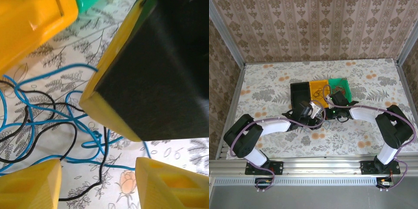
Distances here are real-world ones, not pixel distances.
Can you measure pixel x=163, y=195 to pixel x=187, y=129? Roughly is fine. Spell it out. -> Three centimetres
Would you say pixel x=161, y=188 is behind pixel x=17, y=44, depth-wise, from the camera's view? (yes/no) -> No
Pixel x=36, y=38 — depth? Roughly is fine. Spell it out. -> Twelve centimetres
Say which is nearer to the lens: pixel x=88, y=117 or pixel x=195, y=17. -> Pixel x=195, y=17
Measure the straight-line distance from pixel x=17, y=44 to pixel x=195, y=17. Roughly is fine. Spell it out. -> Ten centimetres
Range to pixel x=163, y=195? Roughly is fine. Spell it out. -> Six centimetres
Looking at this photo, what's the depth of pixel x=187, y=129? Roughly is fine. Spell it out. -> Seven centimetres
